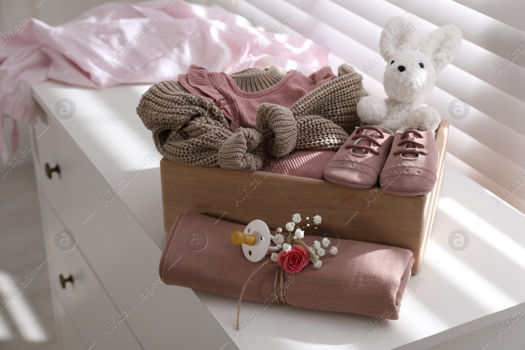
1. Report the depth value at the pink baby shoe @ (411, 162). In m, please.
The pink baby shoe @ (411, 162) sits about 0.815 m away.
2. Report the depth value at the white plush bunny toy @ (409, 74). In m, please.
The white plush bunny toy @ (409, 74) sits about 0.918 m away.
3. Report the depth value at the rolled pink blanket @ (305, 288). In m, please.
The rolled pink blanket @ (305, 288) sits about 0.788 m away.
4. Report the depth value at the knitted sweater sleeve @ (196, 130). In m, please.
The knitted sweater sleeve @ (196, 130) sits about 0.874 m away.
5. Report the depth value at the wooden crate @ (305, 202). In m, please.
The wooden crate @ (305, 202) sits about 0.852 m away.
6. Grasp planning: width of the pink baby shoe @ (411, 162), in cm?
Close to 6.0 cm.
